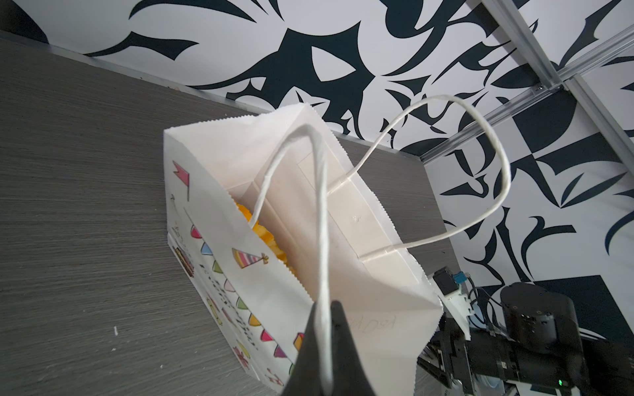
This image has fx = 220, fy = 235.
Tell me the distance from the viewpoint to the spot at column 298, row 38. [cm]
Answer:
41.8cm
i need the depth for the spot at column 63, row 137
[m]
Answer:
0.309m
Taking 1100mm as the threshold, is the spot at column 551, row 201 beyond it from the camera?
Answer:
No
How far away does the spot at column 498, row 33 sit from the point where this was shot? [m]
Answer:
0.482m
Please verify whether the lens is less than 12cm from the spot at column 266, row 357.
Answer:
No
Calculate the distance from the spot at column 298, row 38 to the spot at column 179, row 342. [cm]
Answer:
49.6cm
